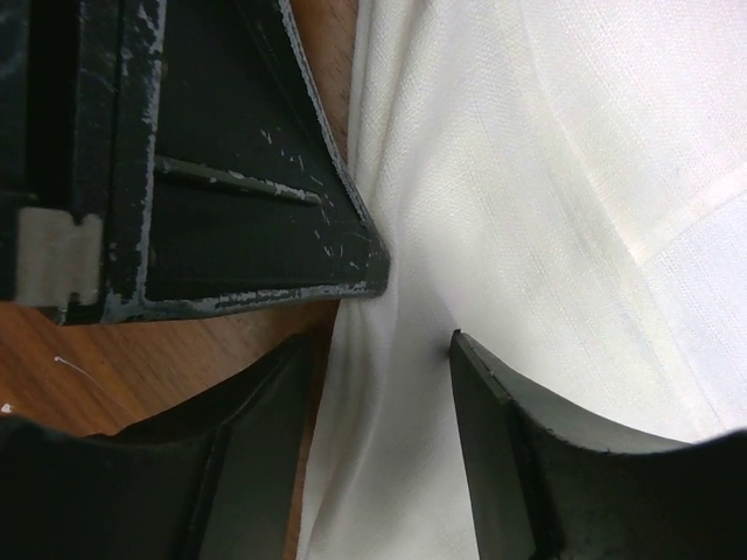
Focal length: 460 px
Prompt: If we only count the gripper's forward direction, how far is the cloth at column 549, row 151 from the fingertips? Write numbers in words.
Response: Two inches

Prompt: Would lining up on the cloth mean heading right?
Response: Yes

